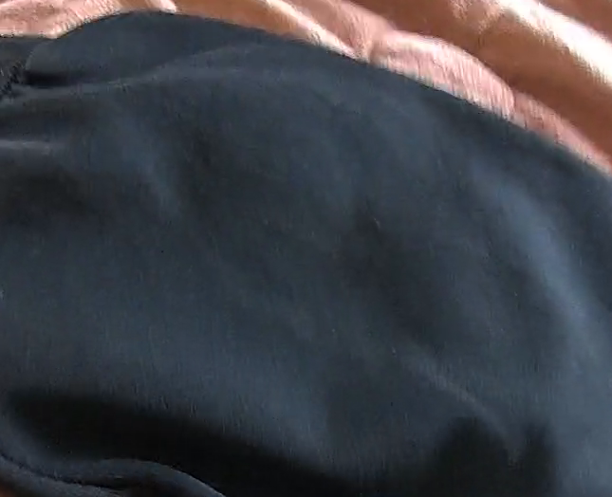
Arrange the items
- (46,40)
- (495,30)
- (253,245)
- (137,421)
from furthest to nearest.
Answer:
(495,30) → (46,40) → (253,245) → (137,421)

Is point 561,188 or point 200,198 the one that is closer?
point 200,198

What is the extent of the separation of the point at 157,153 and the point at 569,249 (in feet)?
0.36

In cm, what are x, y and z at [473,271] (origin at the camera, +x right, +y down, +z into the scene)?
(4.0, 0.5, 13.7)

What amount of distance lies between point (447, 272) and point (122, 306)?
0.241 ft

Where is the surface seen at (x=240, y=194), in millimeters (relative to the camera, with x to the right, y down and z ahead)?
(-15, -13, 137)

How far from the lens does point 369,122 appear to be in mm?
158

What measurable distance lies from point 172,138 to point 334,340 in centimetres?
6.4

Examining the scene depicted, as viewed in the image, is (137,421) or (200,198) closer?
(137,421)

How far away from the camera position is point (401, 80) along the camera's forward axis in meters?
0.18

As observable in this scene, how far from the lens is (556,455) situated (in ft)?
0.37

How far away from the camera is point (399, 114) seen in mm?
165

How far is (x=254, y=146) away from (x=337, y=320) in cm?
4.9

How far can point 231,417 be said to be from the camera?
0.11 m

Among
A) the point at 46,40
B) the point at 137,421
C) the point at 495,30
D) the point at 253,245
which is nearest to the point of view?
the point at 137,421

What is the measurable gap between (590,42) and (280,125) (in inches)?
6.22

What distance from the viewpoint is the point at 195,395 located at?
0.11 metres

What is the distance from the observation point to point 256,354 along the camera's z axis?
0.381ft

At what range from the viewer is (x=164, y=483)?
10.1cm

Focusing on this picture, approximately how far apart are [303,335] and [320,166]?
0.150ft

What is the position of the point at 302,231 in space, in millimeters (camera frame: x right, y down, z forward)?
(-1, -4, 135)

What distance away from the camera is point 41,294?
0.11 meters

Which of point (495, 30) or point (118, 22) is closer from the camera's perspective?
point (118, 22)
